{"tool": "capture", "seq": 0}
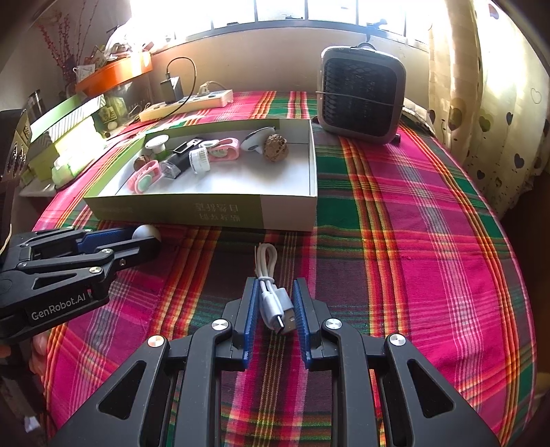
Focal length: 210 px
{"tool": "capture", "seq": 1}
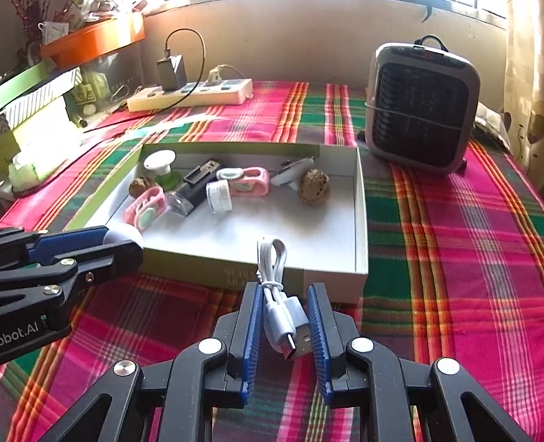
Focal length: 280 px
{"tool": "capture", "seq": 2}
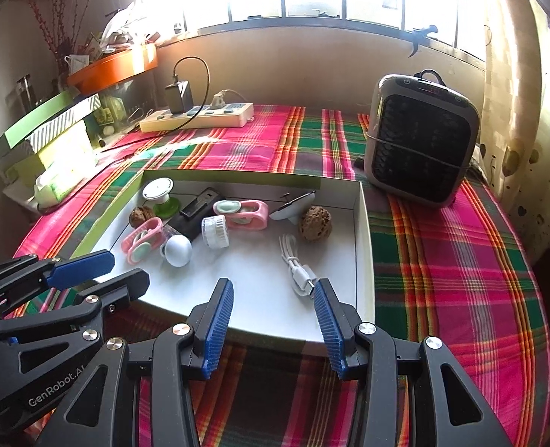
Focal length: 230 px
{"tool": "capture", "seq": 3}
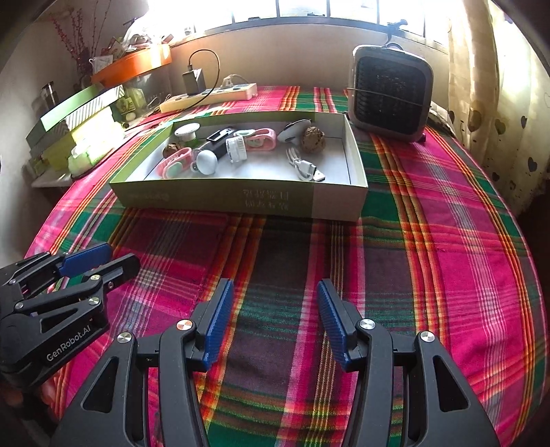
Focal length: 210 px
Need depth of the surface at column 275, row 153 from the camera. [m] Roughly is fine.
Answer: 0.23 m
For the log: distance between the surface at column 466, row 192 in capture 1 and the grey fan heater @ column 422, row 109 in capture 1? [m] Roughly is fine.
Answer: 0.10 m
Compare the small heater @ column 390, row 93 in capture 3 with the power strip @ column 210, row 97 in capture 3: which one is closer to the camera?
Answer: The small heater
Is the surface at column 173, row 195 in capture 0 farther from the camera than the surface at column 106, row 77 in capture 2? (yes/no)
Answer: No
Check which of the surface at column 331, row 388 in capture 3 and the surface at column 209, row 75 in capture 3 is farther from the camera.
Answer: The surface at column 209, row 75 in capture 3
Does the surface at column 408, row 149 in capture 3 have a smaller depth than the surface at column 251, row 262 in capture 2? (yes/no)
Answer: No
